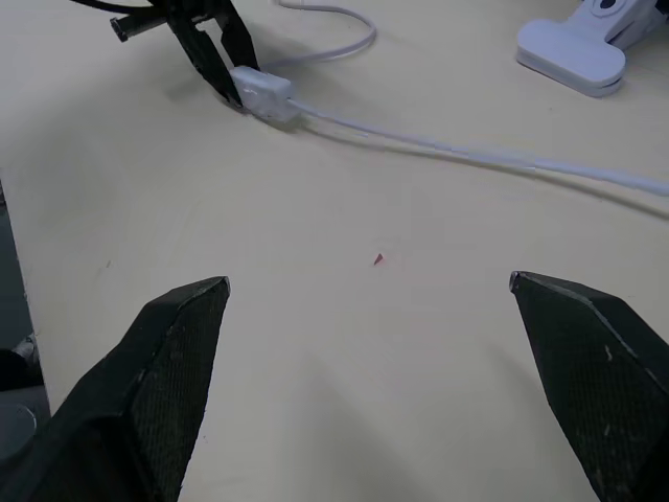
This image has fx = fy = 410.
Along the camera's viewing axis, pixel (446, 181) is 23 cm out.
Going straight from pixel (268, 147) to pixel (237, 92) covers 5 cm.
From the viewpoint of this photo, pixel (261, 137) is 28 cm away.
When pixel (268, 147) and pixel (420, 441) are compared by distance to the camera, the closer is pixel (420, 441).
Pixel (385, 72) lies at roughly 29 cm from the camera.
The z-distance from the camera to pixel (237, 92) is 28 cm.
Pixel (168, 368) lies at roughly 7 cm from the camera.
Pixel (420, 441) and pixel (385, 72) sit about 24 cm from each other.
